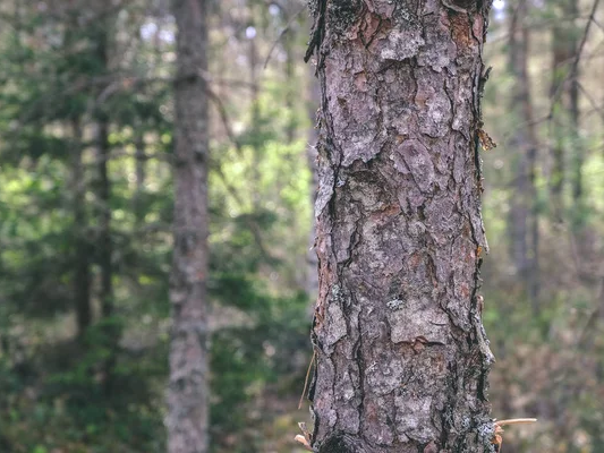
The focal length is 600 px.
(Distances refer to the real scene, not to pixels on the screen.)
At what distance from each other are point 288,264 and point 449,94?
6.64 meters

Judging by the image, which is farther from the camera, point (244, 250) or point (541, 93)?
point (541, 93)

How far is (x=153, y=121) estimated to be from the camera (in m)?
7.48

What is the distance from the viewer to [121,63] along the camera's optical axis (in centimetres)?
747

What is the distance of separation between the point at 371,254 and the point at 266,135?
595 centimetres

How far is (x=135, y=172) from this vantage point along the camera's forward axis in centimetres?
912

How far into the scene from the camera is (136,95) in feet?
23.7

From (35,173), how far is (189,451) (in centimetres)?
405

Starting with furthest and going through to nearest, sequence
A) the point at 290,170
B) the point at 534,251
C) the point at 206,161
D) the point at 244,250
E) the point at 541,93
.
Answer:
the point at 541,93 → the point at 534,251 → the point at 290,170 → the point at 244,250 → the point at 206,161

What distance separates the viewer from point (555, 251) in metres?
17.1

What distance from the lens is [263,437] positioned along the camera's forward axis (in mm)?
8241

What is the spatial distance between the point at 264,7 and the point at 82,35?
7.41 feet

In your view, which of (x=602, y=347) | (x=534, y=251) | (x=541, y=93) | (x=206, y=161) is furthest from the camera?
(x=541, y=93)

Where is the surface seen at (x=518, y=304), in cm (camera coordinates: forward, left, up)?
(1331, -477, -171)

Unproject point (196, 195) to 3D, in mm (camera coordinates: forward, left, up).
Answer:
(6173, 1079, 319)

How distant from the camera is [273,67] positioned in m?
16.8

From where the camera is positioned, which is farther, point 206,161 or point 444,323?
point 206,161

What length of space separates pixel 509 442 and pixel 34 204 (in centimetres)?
659

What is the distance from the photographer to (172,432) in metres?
6.20

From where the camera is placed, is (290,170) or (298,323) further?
(290,170)

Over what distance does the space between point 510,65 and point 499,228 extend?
19.1 ft

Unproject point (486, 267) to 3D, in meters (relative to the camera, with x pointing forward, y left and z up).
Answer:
(15.43, -4.72, -1.06)

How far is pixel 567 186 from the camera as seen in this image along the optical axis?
18.1m
